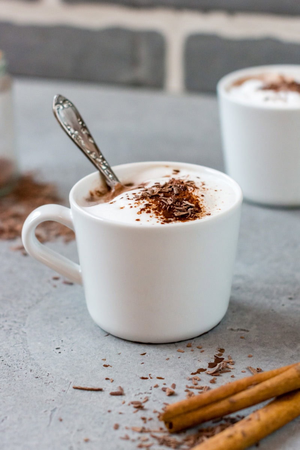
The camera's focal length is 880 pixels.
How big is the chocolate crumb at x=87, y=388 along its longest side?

0.6 inches

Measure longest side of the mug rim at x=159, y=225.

3.3 inches

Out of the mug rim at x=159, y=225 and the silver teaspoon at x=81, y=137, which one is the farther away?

The silver teaspoon

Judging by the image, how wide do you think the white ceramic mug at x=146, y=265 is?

3.4 inches

